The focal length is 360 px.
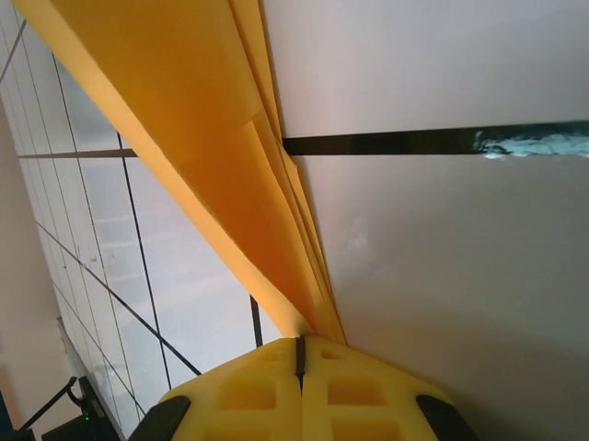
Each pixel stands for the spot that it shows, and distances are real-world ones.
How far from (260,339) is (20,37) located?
0.34 meters

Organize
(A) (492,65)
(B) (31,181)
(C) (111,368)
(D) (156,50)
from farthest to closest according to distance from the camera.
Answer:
(B) (31,181)
(C) (111,368)
(D) (156,50)
(A) (492,65)

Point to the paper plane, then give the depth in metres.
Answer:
[185,120], 0.074 metres

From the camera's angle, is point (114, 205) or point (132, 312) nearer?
point (114, 205)

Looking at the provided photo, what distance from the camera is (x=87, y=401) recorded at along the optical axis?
20.15 inches

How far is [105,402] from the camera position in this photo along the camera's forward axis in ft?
1.48

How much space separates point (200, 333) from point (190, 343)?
1.6 cm

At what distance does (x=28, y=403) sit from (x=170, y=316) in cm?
76.0

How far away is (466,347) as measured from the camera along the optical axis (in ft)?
0.20

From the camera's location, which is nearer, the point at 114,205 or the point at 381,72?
the point at 381,72

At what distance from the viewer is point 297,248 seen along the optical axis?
0.08 m

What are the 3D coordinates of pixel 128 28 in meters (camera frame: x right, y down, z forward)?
(-0.031, -0.036, 0.067)

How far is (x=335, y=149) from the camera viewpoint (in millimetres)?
74

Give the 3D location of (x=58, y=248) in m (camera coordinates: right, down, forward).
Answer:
(-0.286, 0.029, 0.437)

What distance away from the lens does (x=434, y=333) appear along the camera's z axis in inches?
2.61

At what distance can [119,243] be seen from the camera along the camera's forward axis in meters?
0.22

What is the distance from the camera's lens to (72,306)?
47.1 cm
